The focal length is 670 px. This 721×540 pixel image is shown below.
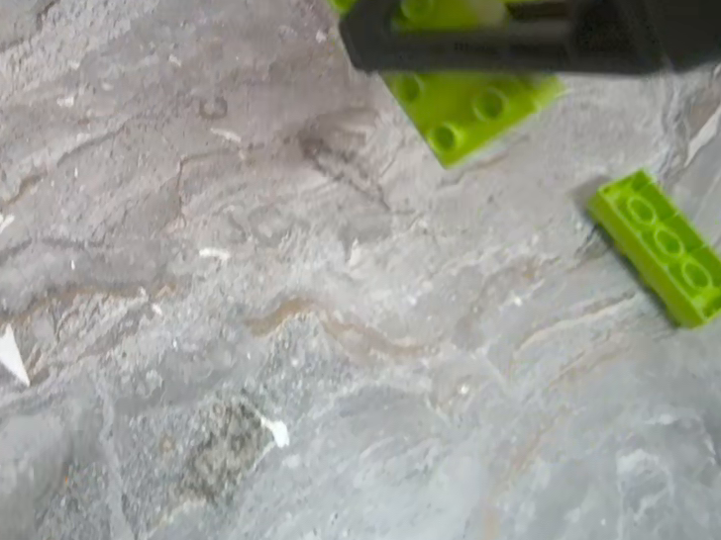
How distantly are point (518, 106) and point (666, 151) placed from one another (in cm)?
21.7

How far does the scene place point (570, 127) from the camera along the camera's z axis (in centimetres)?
36.3

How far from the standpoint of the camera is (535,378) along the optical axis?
287 mm

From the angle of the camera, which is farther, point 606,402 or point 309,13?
point 309,13

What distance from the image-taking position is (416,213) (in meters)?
0.299

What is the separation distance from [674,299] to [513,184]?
75 millimetres

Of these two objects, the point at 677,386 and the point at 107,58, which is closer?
the point at 107,58

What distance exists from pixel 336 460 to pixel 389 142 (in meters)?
0.137

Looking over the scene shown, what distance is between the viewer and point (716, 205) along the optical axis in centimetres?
37.8

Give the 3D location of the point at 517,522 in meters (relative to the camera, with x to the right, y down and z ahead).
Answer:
(0.049, 0.080, 0.257)

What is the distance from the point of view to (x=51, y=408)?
0.201 metres

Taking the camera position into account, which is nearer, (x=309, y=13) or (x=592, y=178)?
(x=309, y=13)

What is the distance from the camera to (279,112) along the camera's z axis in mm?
294

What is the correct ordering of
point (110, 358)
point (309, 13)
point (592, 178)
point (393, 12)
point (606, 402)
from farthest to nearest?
point (592, 178) → point (309, 13) → point (606, 402) → point (110, 358) → point (393, 12)

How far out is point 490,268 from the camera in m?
0.302

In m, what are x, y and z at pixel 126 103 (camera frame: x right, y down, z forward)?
(-0.098, -0.065, 0.262)

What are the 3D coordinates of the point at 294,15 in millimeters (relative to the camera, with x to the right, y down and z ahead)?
(-33, -117, 324)

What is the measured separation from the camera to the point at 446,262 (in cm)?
29.4

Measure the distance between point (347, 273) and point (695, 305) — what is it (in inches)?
5.95

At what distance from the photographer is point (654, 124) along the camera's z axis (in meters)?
0.391

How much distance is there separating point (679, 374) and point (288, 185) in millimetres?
172

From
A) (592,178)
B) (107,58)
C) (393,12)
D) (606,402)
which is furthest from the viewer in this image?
(592,178)

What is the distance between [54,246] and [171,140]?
6.7 centimetres
